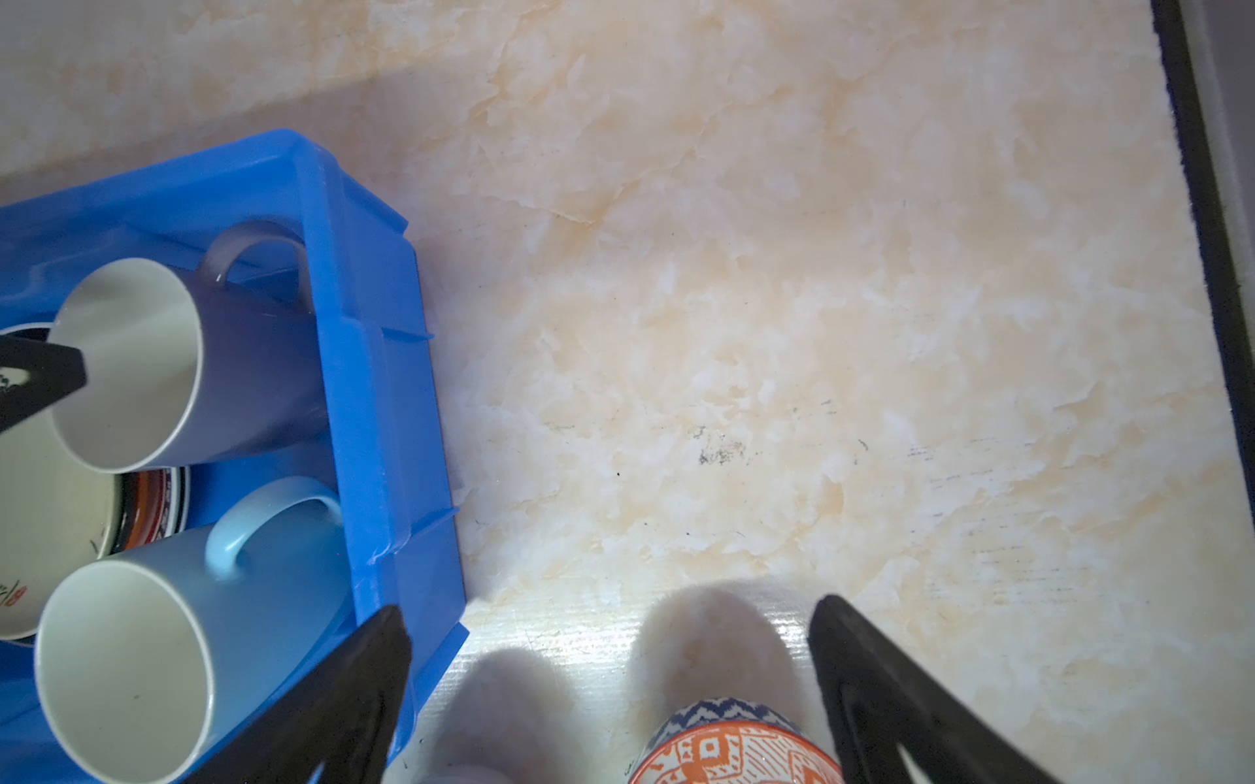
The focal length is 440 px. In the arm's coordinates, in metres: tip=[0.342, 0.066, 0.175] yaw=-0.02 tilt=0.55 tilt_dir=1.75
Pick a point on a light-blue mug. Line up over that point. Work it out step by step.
Light-blue mug: pixel (150, 630)
Going straight down, the gripper lands at: (641, 488)
Gap right in the picture ≈ -0.215 m
Gap up in the picture ≈ -0.048 m
Picture right, in the arm's axes = (cos(yaw), sin(yaw)) = (cos(-0.02), sin(-0.02)) = (1.000, -0.020)
Picture up, in the arm's axes = (-sin(yaw), cos(yaw)) = (0.020, 1.000)
Move = gap right × picture right + gap up × picture up = -0.215 × (1.000, -0.020) + (-0.048) × (0.020, 1.000) = (-0.216, -0.044) m
Goal = tip + move = (0.342, 0.066) + (-0.216, -0.044) = (0.126, 0.022) m
Distance to move = √((-0.216)² + (-0.044)²) = 0.220 m
Lined up before moving (within 0.02 m)? 0.220 ≥ 0.02, so no
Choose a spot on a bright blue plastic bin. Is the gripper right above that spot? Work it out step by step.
Bright blue plastic bin: pixel (154, 213)
Going straight down, the gripper lands at: (641, 488)
Gap right in the picture ≈ -0.214 m
Gap up in the picture ≈ 0.126 m
Picture right, in the arm's axes = (cos(yaw), sin(yaw)) = (cos(-0.02), sin(-0.02)) = (1.000, -0.020)
Picture up, in the arm's axes = (-sin(yaw), cos(yaw)) = (0.020, 1.000)
Move = gap right × picture right + gap up × picture up = -0.214 × (1.000, -0.020) + 0.126 × (0.020, 1.000) = (-0.211, 0.130) m
Goal = tip + move = (0.342, 0.066) + (-0.211, 0.130) = (0.131, 0.196) m
Distance to move = √((-0.211)² + 0.130²) = 0.248 m
Lined up (within 0.02 m)? 0.248 ≥ 0.02, so no
